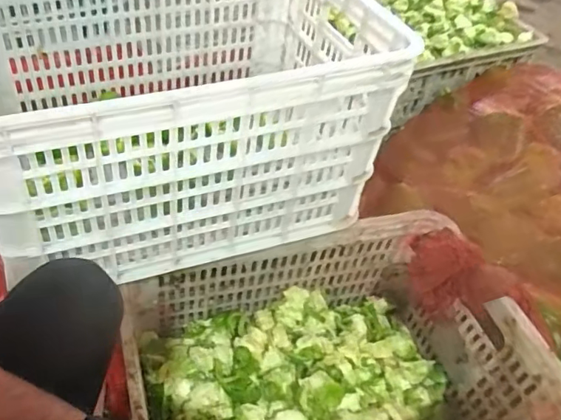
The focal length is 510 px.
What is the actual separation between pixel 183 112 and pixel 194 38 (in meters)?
0.34

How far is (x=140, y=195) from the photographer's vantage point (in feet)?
1.89

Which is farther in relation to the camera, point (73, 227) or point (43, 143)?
point (73, 227)

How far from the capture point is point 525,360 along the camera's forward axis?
0.71 m

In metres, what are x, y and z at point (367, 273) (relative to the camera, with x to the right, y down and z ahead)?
(0.140, 0.108, 0.895)

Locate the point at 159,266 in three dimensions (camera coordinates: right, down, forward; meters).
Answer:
(-0.166, 0.076, 0.668)

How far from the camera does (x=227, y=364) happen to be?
2.472 ft

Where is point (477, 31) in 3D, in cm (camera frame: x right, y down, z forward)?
(39.9, -37.3, 116.9)

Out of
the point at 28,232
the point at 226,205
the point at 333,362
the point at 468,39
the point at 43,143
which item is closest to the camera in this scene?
the point at 43,143

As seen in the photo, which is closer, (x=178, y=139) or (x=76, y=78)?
(x=178, y=139)

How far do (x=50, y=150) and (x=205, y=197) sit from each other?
0.670 feet

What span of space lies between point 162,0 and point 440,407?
75.7 centimetres

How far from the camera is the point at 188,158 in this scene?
57.1 cm

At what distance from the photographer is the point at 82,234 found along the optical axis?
1.879ft

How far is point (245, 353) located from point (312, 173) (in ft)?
0.95

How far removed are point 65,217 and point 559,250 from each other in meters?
0.81

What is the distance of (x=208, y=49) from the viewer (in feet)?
2.74

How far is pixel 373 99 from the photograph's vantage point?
639 millimetres

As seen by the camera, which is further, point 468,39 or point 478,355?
point 468,39

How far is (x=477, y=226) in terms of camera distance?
1000 mm

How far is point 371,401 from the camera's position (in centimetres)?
77.8

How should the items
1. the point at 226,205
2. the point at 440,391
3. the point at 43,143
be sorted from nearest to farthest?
the point at 43,143, the point at 226,205, the point at 440,391

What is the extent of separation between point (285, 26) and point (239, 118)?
1.137 ft
